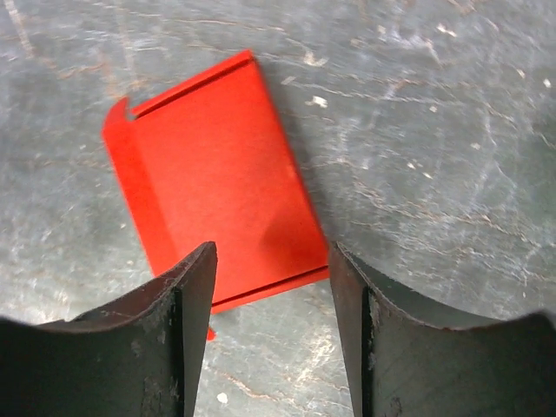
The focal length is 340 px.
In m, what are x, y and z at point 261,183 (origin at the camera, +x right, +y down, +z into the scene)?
(-0.008, -0.014, 0.184)

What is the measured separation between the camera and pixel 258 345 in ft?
0.721

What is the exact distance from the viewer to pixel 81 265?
0.245m

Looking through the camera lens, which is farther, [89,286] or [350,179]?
[89,286]

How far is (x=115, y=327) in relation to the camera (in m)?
0.061

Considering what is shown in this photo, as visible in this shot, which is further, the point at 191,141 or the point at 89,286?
the point at 89,286

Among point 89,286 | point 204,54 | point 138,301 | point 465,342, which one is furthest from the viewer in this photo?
point 89,286

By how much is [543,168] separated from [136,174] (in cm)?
22.4

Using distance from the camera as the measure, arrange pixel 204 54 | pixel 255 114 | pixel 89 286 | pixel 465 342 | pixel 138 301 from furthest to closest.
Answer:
1. pixel 89 286
2. pixel 204 54
3. pixel 255 114
4. pixel 138 301
5. pixel 465 342

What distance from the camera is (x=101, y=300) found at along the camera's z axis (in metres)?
0.244

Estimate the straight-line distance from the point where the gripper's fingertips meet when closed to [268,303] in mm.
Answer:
79

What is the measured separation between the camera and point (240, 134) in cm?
18.5

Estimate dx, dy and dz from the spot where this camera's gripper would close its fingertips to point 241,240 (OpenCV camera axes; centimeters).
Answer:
(-1.7, -0.1, 3.9)

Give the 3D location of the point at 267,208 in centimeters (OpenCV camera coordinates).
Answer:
(-0.5, -0.1, 18.4)

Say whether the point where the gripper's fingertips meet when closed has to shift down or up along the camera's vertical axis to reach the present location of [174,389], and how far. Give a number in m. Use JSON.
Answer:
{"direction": "down", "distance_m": 0.026}

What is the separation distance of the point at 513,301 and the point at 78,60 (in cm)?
31.2

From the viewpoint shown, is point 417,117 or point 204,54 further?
point 204,54

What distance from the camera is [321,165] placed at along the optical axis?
0.202 meters

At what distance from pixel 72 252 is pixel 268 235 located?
158mm

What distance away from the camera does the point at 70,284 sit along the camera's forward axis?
0.248 m

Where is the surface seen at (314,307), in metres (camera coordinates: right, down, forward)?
(0.024, 0.061, 0.210)

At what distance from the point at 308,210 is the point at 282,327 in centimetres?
8.3

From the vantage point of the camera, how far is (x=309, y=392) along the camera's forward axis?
8.46 inches

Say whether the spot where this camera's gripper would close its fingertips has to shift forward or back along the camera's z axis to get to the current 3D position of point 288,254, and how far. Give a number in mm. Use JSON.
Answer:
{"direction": "forward", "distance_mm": 35}

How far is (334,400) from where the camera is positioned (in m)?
0.212

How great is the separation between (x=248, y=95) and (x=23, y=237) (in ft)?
0.681

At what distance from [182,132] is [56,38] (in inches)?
5.28
